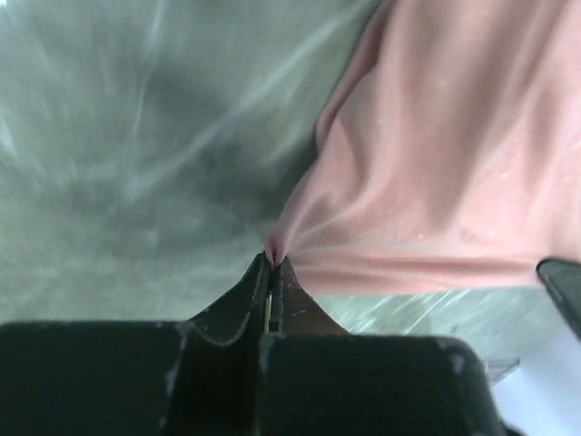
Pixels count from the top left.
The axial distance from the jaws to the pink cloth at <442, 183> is 4.7 cm.
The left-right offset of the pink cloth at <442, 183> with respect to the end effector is 8.2 cm right.
